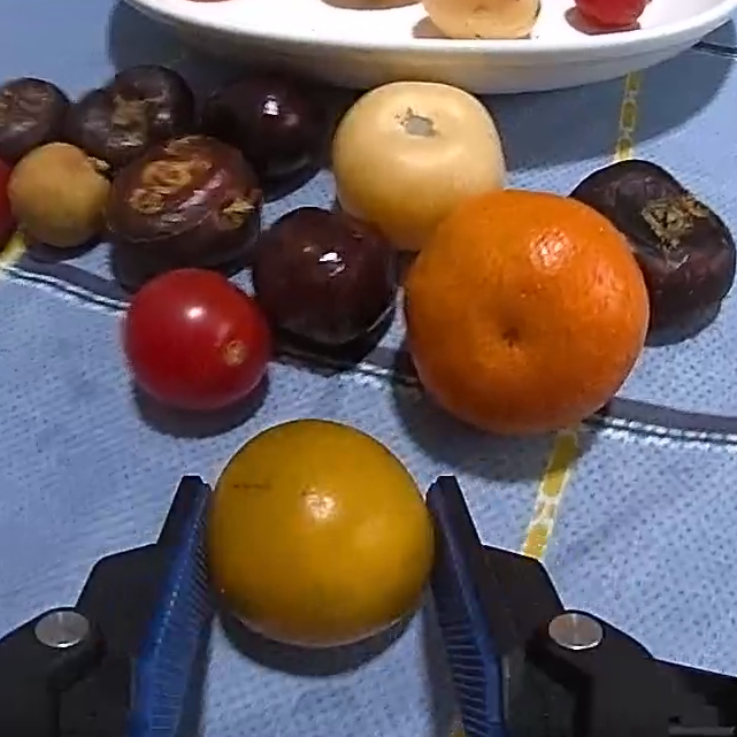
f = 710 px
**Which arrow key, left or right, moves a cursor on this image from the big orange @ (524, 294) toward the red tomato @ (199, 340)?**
Left.

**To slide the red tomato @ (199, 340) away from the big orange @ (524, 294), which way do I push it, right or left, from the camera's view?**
Left.

